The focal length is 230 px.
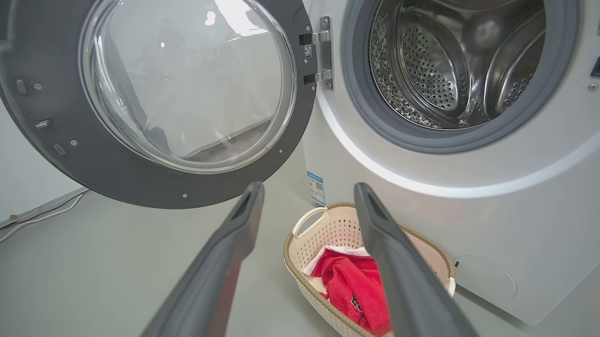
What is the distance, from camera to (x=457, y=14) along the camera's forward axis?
595mm

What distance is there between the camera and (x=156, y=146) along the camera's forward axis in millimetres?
351

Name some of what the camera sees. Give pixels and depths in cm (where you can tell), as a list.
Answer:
- door (140, 185): 35.7 cm
- basket (293, 255)
- cable (38, 216)
- clothes (347, 285): 44.5 cm

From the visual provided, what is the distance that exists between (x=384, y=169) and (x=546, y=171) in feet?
0.837

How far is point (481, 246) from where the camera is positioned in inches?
16.11

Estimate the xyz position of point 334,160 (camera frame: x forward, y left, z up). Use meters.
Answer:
(0.583, -0.089, 0.063)

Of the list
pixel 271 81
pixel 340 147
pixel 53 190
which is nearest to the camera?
pixel 271 81

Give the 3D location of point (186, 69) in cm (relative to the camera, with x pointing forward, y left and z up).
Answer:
(34.0, 17.2, 17.6)

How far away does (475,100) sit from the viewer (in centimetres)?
64.2

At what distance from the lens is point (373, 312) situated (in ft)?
1.307

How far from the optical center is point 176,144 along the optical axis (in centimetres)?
36.8

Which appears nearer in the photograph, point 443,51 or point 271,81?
point 271,81

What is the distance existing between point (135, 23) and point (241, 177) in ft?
0.910

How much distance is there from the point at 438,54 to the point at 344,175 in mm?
487

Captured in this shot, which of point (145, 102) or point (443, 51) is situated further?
point (443, 51)

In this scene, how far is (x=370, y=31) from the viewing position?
46.0cm

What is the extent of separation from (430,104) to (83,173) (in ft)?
2.900

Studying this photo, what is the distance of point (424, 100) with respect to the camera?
29.15 inches
